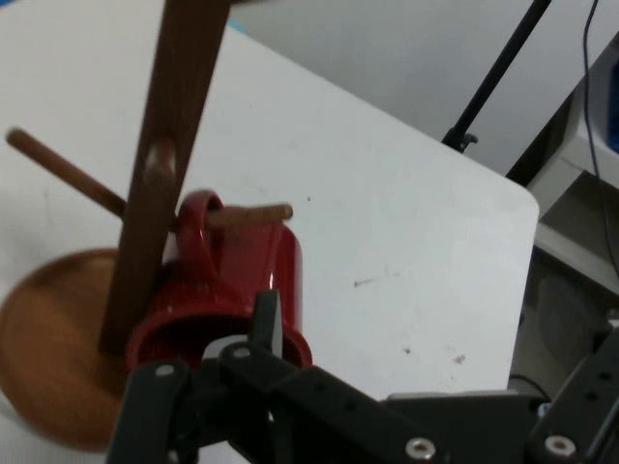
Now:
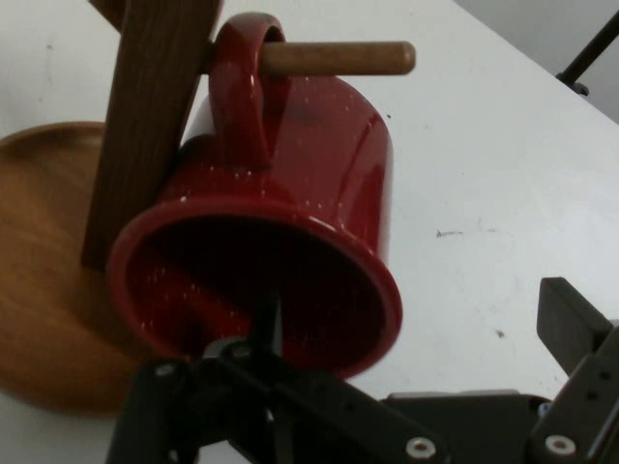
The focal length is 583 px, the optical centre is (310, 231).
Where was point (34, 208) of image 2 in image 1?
[59, 318]
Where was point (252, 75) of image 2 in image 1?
[201, 230]
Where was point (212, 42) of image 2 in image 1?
[176, 215]
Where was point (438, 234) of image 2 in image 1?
[355, 284]
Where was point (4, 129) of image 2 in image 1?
[23, 261]
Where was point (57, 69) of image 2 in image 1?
[53, 208]
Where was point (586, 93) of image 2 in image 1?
[475, 141]
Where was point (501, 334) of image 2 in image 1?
[408, 351]
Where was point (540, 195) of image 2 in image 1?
[431, 239]
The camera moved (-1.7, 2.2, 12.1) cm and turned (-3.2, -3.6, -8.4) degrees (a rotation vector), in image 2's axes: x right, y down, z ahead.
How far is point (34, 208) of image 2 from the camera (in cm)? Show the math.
Same point in image 1: (59, 318)
Lens distortion: small
With the camera's turn undone = (59, 318) rotated by (3.2, 3.6, 8.4) degrees = (95, 250)
Shift in x = 95 − 34 = 61 px
Pixels from centre = 95 − 310 = -215 px
Depth = (focal length × move right − pixels from centre × move ahead) / shift = (583 × (-1.7) − (-215) × 12.1) / 61 = (-991.1 − (-2601.5)) / 61 = 1610.4 / 61 = 26.4 cm
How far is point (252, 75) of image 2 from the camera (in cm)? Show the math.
Same point in image 1: (201, 230)
Lens distortion: small
With the camera's turn undone = (201, 230) rotated by (3.2, 3.6, 8.4) degrees = (242, 185)
Shift in y = 185 − 75 = 110 px
Pixels from centre = 185 − 231 = -46 px
Depth = (focal length × move down − pixels from centre × move ahead) / shift = (583 × 2.2 − (-46) × 12.1) / 110 = (1282.6 − (-556.6)) / 110 = 1839.2 / 110 = 16.7 cm
